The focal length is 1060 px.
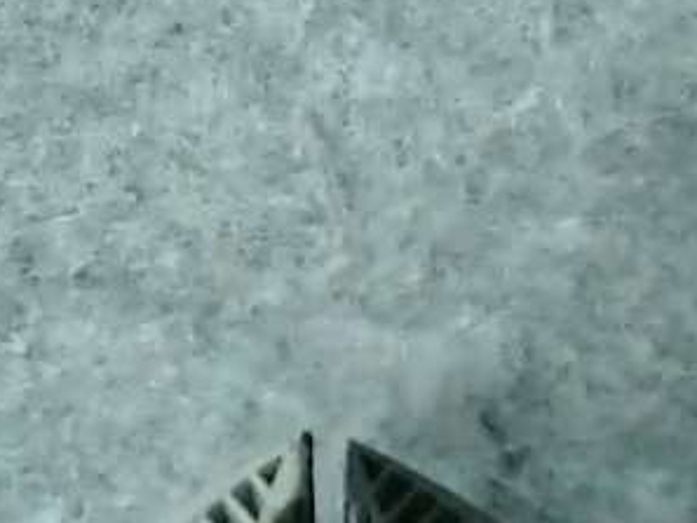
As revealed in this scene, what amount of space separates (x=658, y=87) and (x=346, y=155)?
0.05m

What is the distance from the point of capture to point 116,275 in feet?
0.54

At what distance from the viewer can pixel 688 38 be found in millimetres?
168

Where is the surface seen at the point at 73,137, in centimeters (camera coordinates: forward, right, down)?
(17.1, -4.2, -1.9)

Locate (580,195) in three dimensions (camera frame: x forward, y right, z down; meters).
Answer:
(0.160, 0.035, -0.010)

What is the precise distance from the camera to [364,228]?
0.531ft

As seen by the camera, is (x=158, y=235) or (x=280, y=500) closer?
(x=280, y=500)

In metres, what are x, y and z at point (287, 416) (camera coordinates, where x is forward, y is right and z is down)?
(0.154, -0.009, 0.023)

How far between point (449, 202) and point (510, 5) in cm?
3.5

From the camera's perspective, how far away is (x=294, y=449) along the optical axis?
0.13 meters

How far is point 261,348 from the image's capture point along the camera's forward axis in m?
0.16

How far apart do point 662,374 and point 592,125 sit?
4.1 cm

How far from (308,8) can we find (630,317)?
0.07m

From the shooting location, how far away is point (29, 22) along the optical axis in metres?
0.18

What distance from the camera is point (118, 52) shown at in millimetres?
175

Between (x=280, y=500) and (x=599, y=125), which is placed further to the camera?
(x=599, y=125)

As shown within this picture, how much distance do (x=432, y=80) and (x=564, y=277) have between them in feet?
0.12

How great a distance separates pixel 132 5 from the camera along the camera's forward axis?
0.583 feet

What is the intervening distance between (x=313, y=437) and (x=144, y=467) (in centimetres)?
2.5

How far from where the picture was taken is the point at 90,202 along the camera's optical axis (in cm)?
16.7
